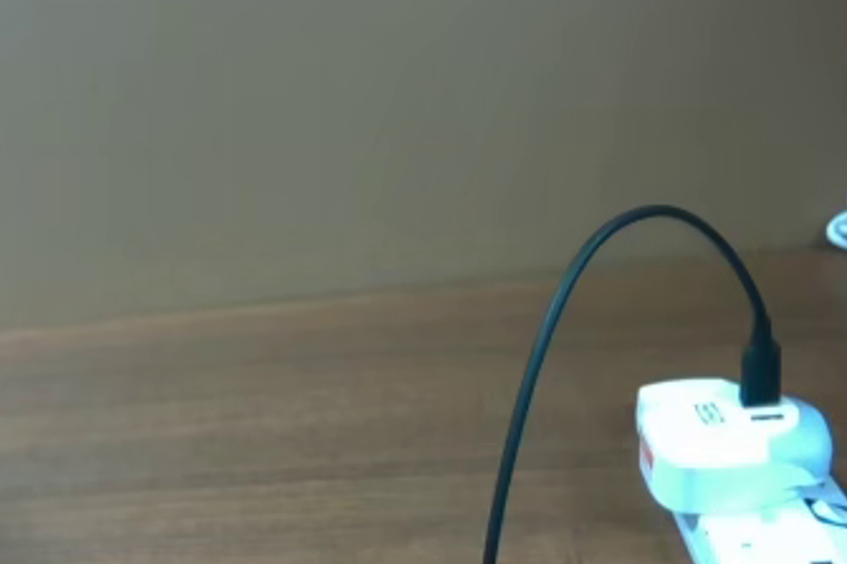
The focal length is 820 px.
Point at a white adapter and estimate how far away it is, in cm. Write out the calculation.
Location: (729, 456)
Opposite edges: (734, 385), (734, 512)
Span in the image = 512 - 385 = 127 px
Physical span ≈ 5.3 cm
Distance from the camera = focal length * physical span / span in the image = 820 * 5.3 / 127 = 34.2 cm
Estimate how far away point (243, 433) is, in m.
0.477
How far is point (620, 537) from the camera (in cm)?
36.1
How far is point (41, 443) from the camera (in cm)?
49.9
